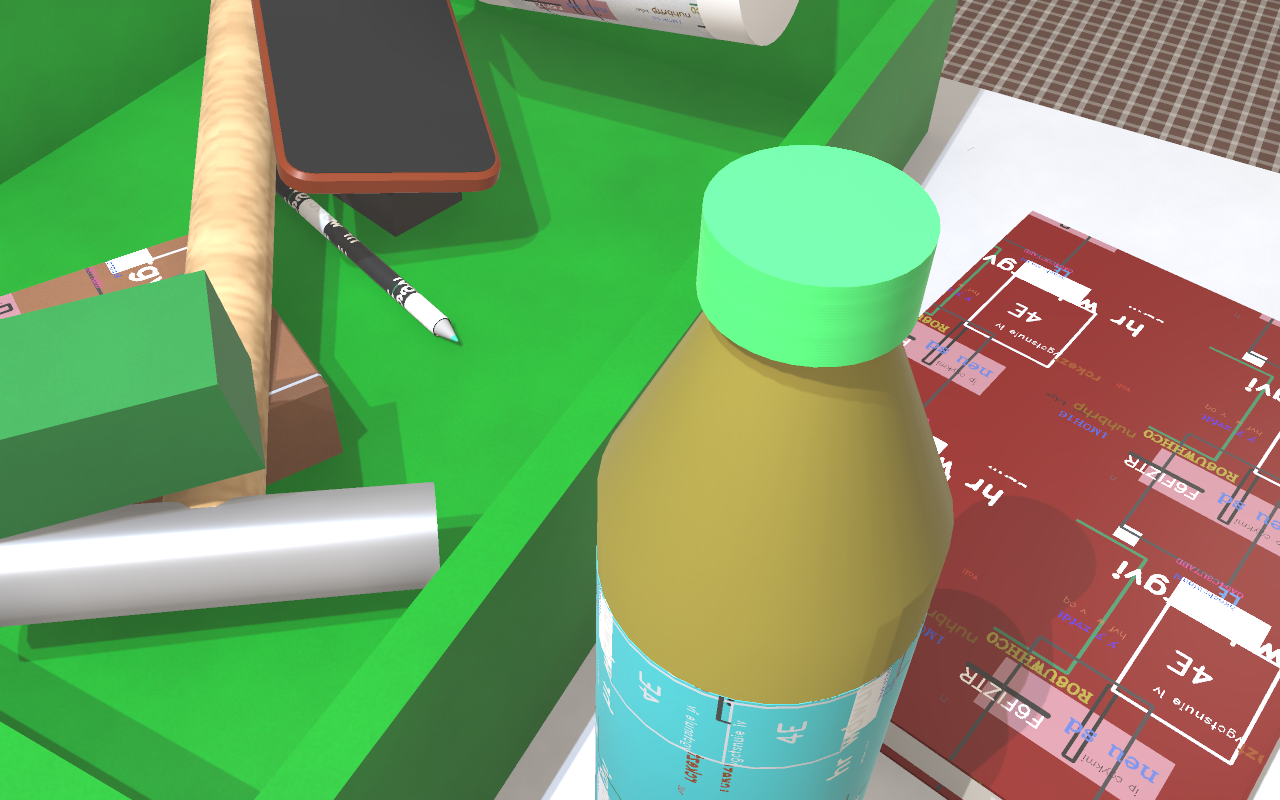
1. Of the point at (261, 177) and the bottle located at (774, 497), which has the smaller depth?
The bottle located at (774, 497) is closest.
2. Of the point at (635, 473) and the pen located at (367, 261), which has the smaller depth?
The point at (635, 473) is closest.
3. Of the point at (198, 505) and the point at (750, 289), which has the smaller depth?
The point at (750, 289) is closest.
